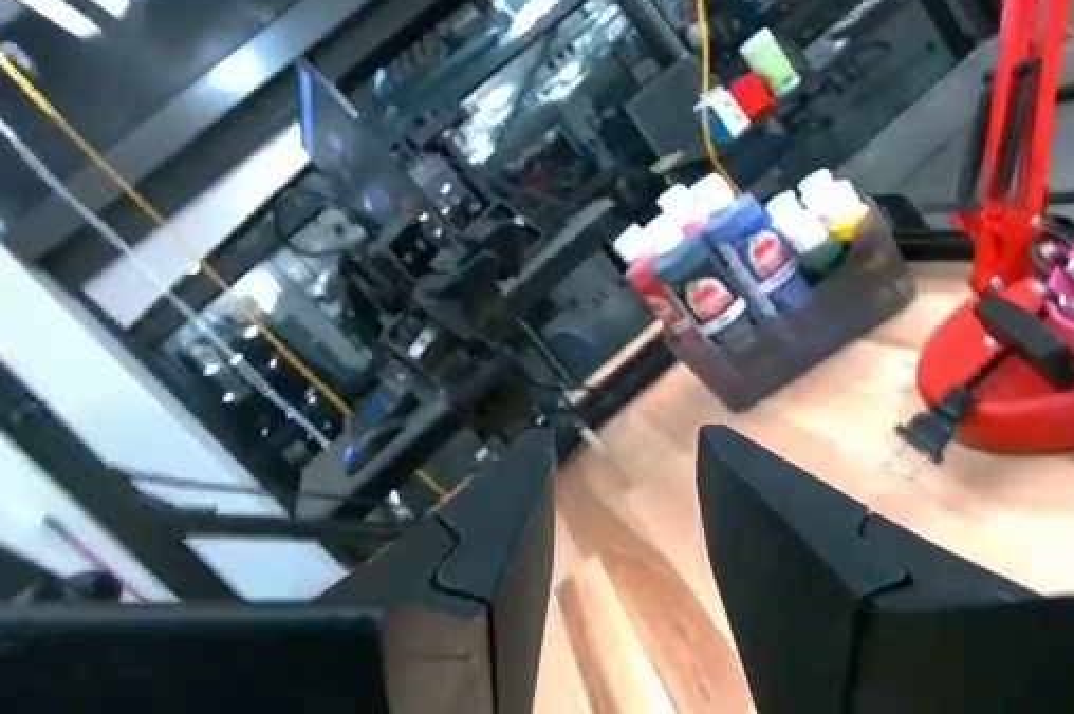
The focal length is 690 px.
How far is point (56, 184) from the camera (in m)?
3.203
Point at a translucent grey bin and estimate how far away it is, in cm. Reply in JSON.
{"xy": [861, 294], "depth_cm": 52.6}
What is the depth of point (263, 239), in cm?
355.8
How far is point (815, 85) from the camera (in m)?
2.288
